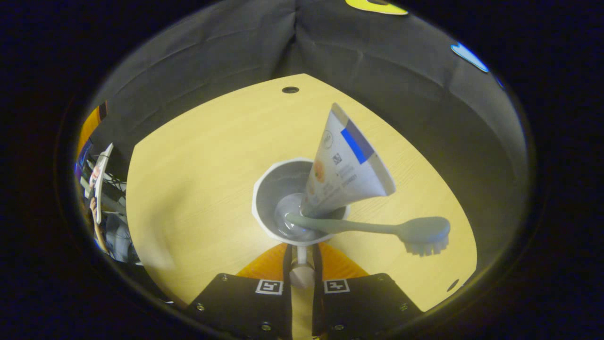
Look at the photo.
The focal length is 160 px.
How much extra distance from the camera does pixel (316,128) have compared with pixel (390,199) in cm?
~8.0 centimeters
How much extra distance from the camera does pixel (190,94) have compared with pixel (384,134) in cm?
~28.7 centimeters
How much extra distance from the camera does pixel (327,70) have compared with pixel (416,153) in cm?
~14.0 centimeters
